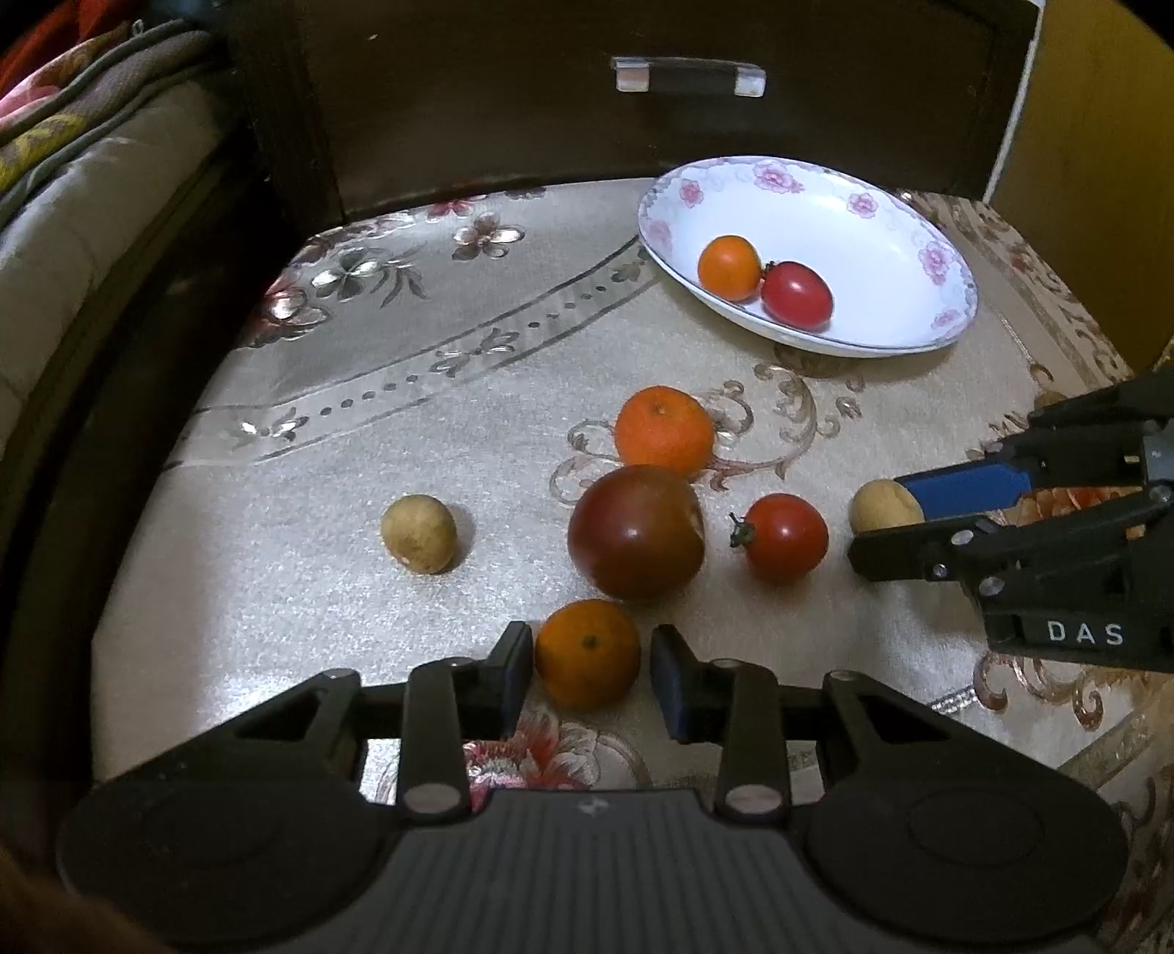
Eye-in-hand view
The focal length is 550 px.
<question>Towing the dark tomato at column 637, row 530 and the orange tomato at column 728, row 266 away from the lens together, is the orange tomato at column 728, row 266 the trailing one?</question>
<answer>no</answer>
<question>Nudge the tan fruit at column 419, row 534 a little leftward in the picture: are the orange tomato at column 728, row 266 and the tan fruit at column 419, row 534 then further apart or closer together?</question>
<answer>further apart</answer>
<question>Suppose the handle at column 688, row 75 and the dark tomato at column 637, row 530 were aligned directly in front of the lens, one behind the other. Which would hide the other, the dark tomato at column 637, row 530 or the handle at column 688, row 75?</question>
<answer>the dark tomato</answer>
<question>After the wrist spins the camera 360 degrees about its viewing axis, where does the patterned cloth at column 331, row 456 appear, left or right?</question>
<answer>left</answer>
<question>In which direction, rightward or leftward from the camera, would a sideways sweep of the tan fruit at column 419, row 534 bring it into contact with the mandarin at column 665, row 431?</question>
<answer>rightward</answer>
